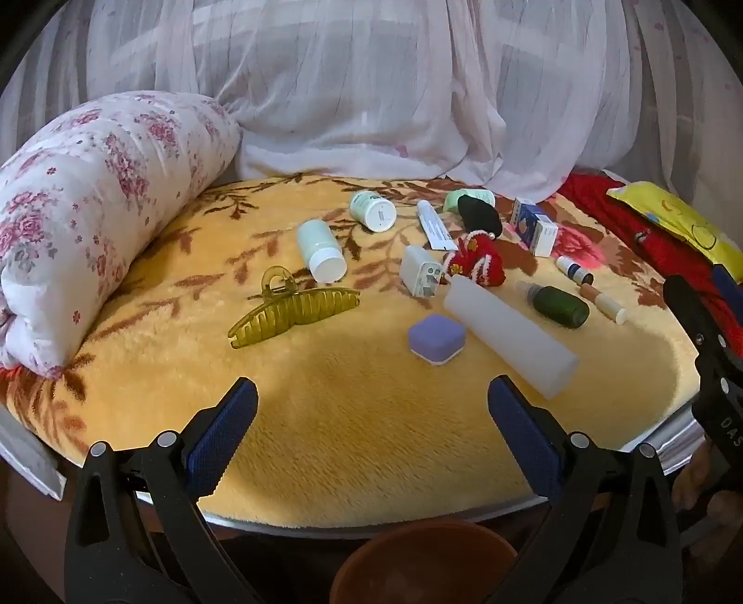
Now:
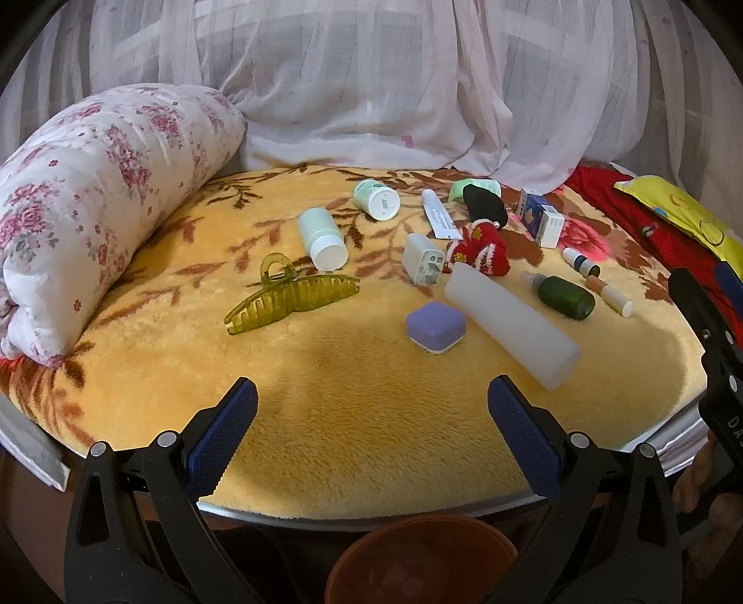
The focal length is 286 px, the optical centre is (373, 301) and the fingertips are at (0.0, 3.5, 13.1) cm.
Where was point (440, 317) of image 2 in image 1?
[440, 329]
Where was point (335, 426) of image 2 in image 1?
[344, 438]
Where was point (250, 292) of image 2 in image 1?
[252, 305]
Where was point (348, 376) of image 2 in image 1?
[354, 389]
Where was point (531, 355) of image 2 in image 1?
[529, 365]
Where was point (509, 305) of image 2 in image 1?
[506, 315]
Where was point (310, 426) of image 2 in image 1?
[319, 438]
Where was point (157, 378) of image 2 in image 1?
[162, 392]
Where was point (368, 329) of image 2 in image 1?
[371, 341]
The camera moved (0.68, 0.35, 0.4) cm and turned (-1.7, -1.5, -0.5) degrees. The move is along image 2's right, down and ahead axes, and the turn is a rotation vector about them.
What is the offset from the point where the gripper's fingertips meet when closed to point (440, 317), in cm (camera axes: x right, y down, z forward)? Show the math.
In image 1: (440, 329)
Lens distortion: small
Corrected for the turn = (440, 329) rotated by (1.7, 1.5, 0.5) degrees = (448, 321)
Parallax in x = 448 - 440 = 8 px, too small to triangulate
Estimated depth: about 17.7 cm
Right of the camera = (x - centre x) * depth / focal length = (440 - 373) * 17.7 / 286 = 4.1 cm
Down from the camera = (y - centre y) * depth / focal length = (317 - 301) * 17.7 / 286 = 1.0 cm
Offset = (right, down, depth) - fingertips = (4.1, 1.0, 17.7) - (0.0, 3.5, 13.1) = (4.1, -2.5, 4.6) cm
Between the fingers? no
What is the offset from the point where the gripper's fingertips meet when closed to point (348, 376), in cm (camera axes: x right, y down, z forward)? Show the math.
In image 1: (354, 389)
Lens distortion: small
Corrected for the turn = (354, 389) rotated by (1.7, 1.5, 0.5) degrees = (361, 380)
Parallax in x = 361 - 348 = 13 px
Pixels from centre = 361 - 373 = -12 px
Depth = (focal length * move right - pixels from centre * move ahead) / parallax = (286 * 0.68 - (-12) * 0.4) / 13 = (194.48 - (-4.8)) / 13 = 199.28 / 13 = 15.3 cm
Right of the camera = (x - centre x) * depth / focal length = (348 - 373) * 15.3 / 286 = -1.3 cm
Down from the camera = (y - centre y) * depth / focal length = (376 - 301) * 15.3 / 286 = 4.0 cm
Offset = (right, down, depth) - fingertips = (-1.3, 4.0, 15.3) - (0.0, 3.5, 13.1) = (-1.3, 0.5, 2.2) cm
Between the fingers? no
